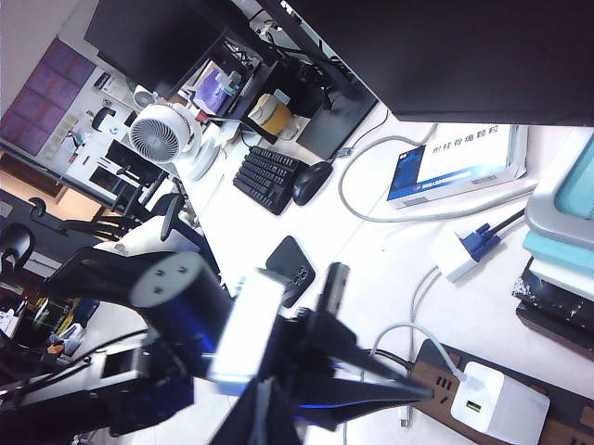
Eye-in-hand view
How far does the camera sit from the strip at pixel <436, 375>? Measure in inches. about 16.7 inches
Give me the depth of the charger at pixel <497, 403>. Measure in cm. about 30.1 centimetres
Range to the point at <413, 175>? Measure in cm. about 63.2 centimetres
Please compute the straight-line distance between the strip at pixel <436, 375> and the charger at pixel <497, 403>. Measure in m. about 0.125 metres
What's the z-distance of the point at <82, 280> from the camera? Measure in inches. about 68.3 inches
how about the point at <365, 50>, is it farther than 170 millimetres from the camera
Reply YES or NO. YES
